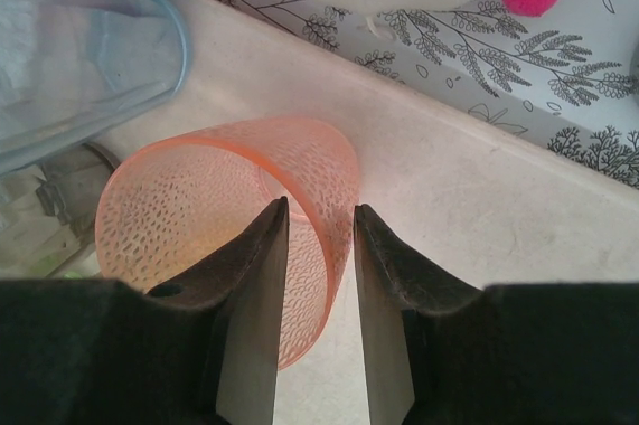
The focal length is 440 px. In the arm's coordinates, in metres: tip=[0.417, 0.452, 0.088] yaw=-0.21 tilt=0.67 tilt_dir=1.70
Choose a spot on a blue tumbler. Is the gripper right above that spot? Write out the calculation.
Blue tumbler: at (66, 56)
Going straight down, the gripper lands at: (356, 165)
Offset right in the image ≈ -0.074 m
Offset up in the image ≈ 0.051 m
Image right, in the arm's axes = (cos(yaw), sin(yaw)) = (cos(-0.21), sin(-0.21)) = (0.978, -0.208)
Image up, in the arm's axes = (-sin(yaw), cos(yaw)) = (0.208, 0.978)
Move = offset right × image right + offset up × image up = -0.074 × (0.978, -0.208) + 0.051 × (0.208, 0.978) = (-0.062, 0.065) m
New position = tip + move = (0.417, 0.452) + (-0.062, 0.065) = (0.355, 0.517) m
Length of the move = √((-0.062)² + 0.065²) = 0.090 m
Lined up (within 0.02 m)? 0.090 ≥ 0.02, so no
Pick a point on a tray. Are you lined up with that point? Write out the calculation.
Tray: at (469, 190)
Going straight down, the gripper lands at: (356, 165)
Offset right in the image ≈ 0.052 m
Offset up in the image ≈ -0.010 m
Image right, in the arm's axes = (cos(yaw), sin(yaw)) = (cos(-0.21), sin(-0.21)) = (0.978, -0.208)
Image up, in the arm's axes = (-sin(yaw), cos(yaw)) = (0.208, 0.978)
Move = offset right × image right + offset up × image up = 0.052 × (0.978, -0.208) + (-0.010) × (0.208, 0.978) = (0.049, -0.021) m
New position = tip + move = (0.417, 0.452) + (0.049, -0.021) = (0.466, 0.431) m
Length of the move = √(0.049² + (-0.021)²) = 0.053 m
Lined up (within 0.02 m)? 0.053 ≥ 0.02, so no
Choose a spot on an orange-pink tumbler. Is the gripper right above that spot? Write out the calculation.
Orange-pink tumbler: at (189, 213)
Going straight down, the gripper lands at: (356, 165)
Offset right in the image ≈ -0.053 m
Offset up in the image ≈ -0.008 m
Image right, in the arm's axes = (cos(yaw), sin(yaw)) = (cos(-0.21), sin(-0.21)) = (0.978, -0.208)
Image up, in the arm's axes = (-sin(yaw), cos(yaw)) = (0.208, 0.978)
Move = offset right × image right + offset up × image up = -0.053 × (0.978, -0.208) + (-0.008) × (0.208, 0.978) = (-0.053, 0.003) m
New position = tip + move = (0.417, 0.452) + (-0.053, 0.003) = (0.364, 0.455) m
Length of the move = √((-0.053)² + 0.003²) = 0.053 m
Lined up (within 0.02 m)? 0.053 ≥ 0.02, so no
